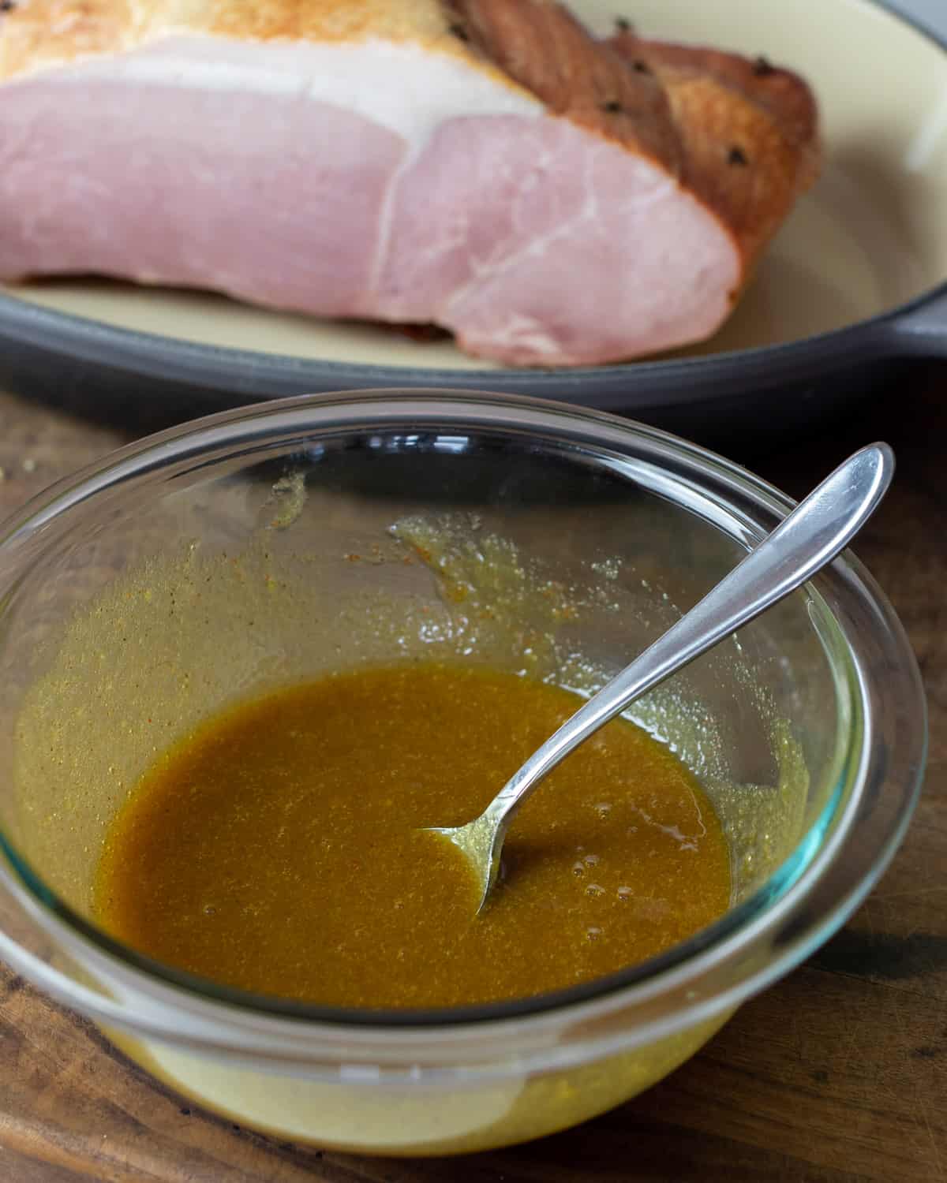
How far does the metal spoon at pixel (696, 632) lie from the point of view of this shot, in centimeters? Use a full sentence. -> In this image, the depth of the metal spoon at pixel (696, 632) is roughly 41.0 centimeters.
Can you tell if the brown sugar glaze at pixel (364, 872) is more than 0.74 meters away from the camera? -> no
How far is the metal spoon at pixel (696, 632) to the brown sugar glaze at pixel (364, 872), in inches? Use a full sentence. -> The actual distance between the metal spoon at pixel (696, 632) and the brown sugar glaze at pixel (364, 872) is close to 3.2 inches.
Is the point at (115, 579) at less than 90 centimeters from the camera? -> yes
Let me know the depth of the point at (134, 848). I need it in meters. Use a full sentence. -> The point at (134, 848) lies at roughly 0.425 meters from the camera.
